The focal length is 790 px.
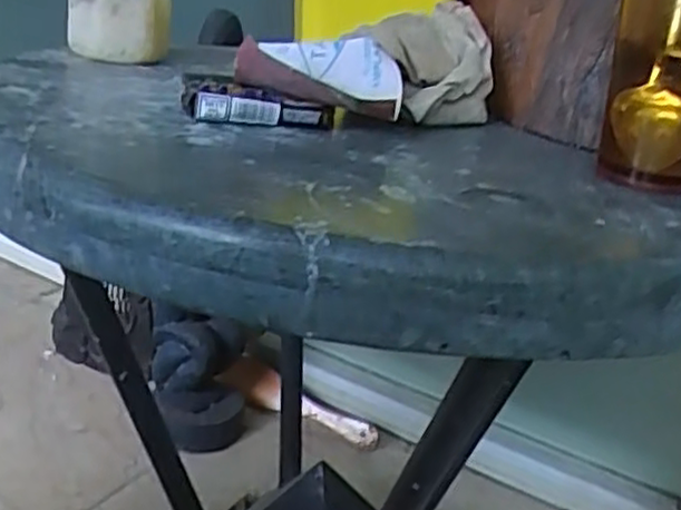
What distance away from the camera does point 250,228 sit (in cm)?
31.0

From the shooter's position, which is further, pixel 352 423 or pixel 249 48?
pixel 352 423

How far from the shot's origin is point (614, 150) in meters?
0.46

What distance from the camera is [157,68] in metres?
0.58

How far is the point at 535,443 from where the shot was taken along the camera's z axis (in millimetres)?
914

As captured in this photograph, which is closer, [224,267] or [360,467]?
[224,267]

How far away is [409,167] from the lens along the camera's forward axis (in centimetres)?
42.2

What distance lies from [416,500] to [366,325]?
0.19m

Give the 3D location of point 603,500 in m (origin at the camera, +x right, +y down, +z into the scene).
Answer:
(0.292, 0.272, 0.894)

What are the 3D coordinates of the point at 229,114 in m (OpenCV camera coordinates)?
(-0.063, -0.080, 0.447)

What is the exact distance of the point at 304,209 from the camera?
0.33 metres

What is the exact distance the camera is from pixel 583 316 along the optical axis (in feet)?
1.05

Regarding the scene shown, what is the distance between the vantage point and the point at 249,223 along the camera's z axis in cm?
31.0

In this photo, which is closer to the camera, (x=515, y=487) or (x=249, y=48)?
(x=249, y=48)

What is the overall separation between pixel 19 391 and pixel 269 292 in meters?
0.78

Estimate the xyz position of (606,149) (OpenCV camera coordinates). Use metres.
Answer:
(0.156, -0.062, 0.462)

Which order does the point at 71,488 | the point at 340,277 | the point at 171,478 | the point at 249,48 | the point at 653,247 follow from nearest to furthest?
the point at 340,277 < the point at 653,247 < the point at 249,48 < the point at 171,478 < the point at 71,488

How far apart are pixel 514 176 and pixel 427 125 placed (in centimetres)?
10.1

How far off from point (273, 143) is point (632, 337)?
0.726 ft

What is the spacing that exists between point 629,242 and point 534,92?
0.729ft

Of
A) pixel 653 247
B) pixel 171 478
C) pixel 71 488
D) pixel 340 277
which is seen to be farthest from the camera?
pixel 71 488

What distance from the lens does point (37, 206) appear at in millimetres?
338

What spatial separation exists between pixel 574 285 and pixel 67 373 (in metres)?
0.86
